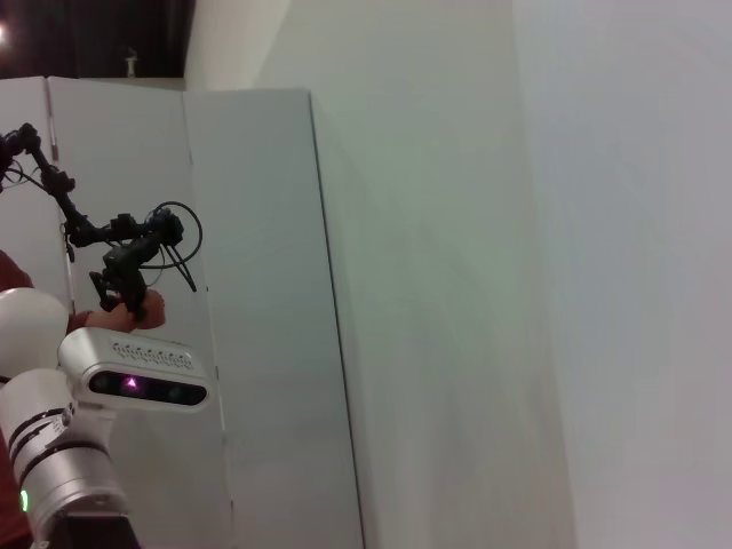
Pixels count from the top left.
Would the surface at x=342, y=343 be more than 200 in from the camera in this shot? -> No
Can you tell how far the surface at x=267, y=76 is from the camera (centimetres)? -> 252.1 cm
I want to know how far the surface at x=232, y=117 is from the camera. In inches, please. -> 78.8 in
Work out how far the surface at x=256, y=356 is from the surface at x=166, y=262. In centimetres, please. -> 36.5 cm
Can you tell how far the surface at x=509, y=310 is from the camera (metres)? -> 1.189 m
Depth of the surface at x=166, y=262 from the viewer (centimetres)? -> 192.7 cm
